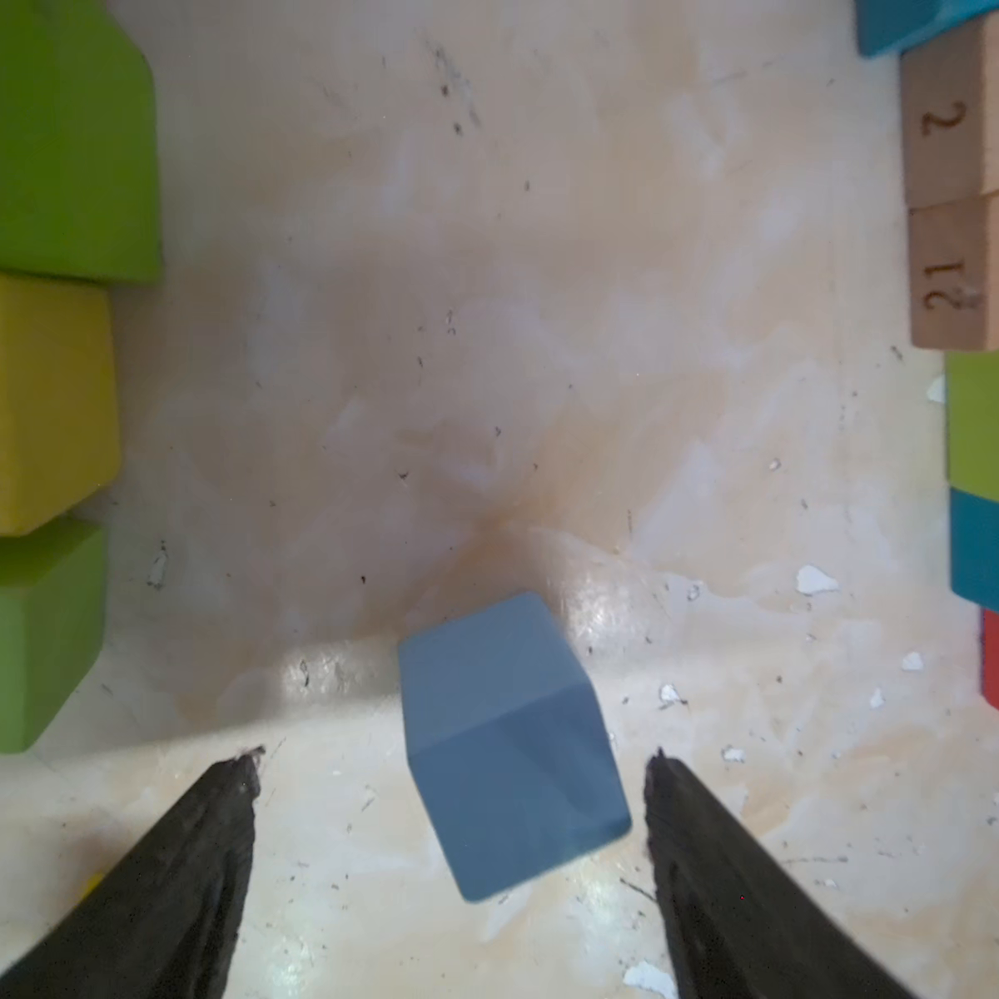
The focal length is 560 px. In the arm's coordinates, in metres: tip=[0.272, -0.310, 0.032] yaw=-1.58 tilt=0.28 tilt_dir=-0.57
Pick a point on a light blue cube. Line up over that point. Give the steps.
Light blue cube: at (508, 743)
Going straight down, the gripper lands at: (439, 794)
Offset right in the image ≈ 0.010 m
Offset up in the image ≈ 0.015 m
Image right, in the arm's axes = (cos(yaw), sin(yaw)) = (cos(-1.58), sin(-1.58)) = (-0.009, -1.000)
Image up, in the arm's axes = (-sin(yaw), cos(yaw)) = (1.000, -0.009)
Move = offset right × image right + offset up × image up = 0.010 × (-0.009, -1.000) + 0.015 × (1.000, -0.009) = (0.015, -0.010) m
New position = tip + move = (0.272, -0.310) + (0.015, -0.010) = (0.287, -0.320) m
Distance to move = √(0.015² + (-0.010)²) = 0.018 m
Already lined up (within 0.02 m)? 0.018 < 0.02, so yes
